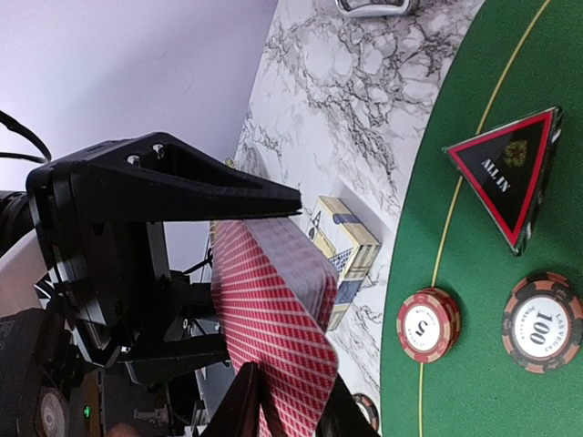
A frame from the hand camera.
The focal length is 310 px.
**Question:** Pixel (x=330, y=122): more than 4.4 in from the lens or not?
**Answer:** Yes

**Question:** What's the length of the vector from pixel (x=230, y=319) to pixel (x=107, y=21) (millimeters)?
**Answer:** 498 mm

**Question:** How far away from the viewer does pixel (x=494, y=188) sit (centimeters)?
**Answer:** 12.1 cm

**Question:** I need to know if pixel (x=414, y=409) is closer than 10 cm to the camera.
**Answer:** No

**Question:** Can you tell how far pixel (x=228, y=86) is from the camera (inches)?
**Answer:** 20.1 in

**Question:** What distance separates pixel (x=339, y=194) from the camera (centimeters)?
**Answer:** 25.8 cm

